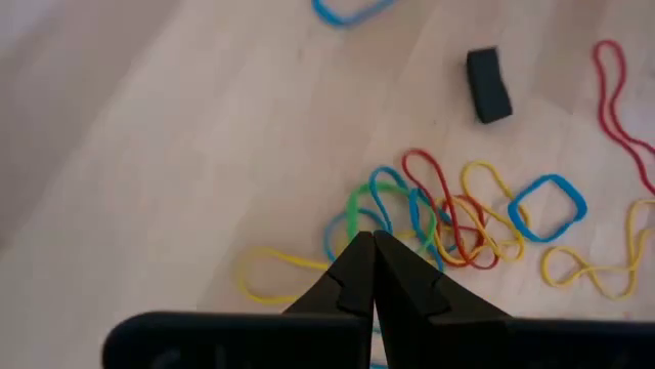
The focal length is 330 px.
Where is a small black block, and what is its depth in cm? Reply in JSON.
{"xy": [489, 95], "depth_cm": 22.5}
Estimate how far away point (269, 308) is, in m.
0.184
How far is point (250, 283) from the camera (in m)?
0.183
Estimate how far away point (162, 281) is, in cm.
17.3
